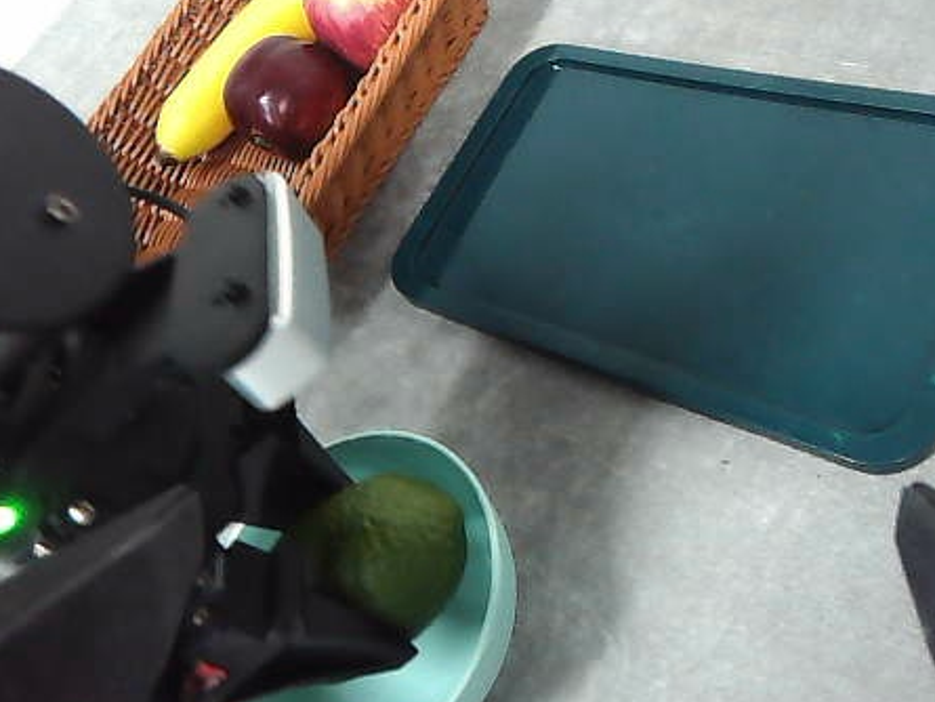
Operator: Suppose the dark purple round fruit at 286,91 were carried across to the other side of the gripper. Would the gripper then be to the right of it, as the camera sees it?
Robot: no
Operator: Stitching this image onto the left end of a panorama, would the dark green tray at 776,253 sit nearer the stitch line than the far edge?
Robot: yes
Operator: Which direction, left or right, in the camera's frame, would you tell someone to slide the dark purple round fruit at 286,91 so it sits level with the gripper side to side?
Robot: right
